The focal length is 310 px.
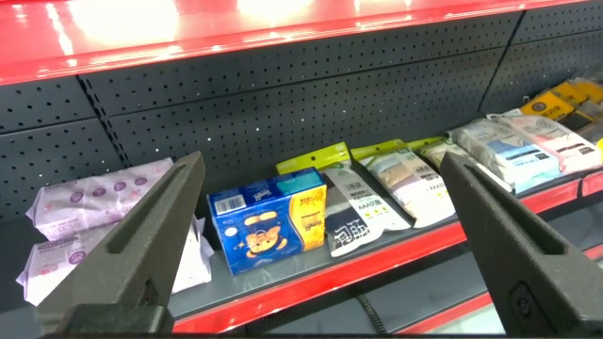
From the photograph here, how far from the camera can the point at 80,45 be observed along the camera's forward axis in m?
0.170

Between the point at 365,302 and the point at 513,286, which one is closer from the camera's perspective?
the point at 513,286

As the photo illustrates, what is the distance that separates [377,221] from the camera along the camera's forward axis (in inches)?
20.67

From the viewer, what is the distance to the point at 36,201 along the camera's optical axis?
1.701 ft

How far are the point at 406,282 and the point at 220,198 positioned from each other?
692 mm

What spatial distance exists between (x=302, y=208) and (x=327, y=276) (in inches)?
5.56

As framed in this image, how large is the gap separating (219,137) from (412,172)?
387 millimetres

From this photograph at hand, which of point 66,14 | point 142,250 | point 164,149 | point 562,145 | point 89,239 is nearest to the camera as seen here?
point 142,250

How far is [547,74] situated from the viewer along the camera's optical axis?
2.685ft

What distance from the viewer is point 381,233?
52.2 cm

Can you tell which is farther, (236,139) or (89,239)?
(236,139)

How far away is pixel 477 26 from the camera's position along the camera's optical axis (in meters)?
0.644

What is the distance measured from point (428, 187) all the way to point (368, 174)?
119 mm

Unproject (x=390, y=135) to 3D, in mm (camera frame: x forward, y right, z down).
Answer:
(739, 205, -98)

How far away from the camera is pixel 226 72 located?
0.517m

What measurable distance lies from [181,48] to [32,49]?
0.249ft

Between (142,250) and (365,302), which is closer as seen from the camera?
(142,250)

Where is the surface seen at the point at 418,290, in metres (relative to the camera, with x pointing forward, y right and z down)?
(0.885, 0.326, 0.329)

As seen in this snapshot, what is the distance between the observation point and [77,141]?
1.645 feet

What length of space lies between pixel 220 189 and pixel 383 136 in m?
0.397

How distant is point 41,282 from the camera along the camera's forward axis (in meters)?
0.417

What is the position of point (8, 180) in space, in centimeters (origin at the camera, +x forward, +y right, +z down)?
(50.0, -48.9, 0.7)

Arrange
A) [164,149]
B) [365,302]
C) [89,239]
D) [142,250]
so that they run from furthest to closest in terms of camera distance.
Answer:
[365,302], [164,149], [89,239], [142,250]
